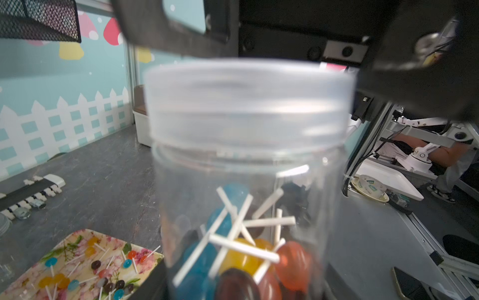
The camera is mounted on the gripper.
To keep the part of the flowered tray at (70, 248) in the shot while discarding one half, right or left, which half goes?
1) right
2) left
1)
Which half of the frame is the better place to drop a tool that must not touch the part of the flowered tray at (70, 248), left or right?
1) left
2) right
2)
